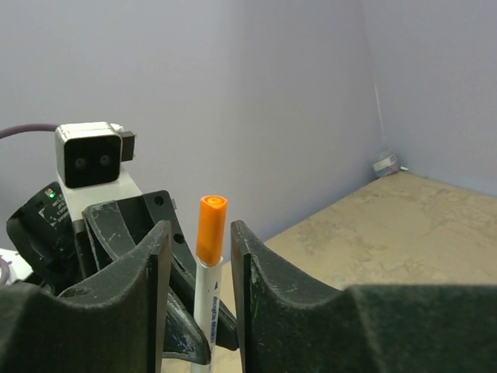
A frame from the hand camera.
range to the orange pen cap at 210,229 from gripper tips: 0.5 centimeters
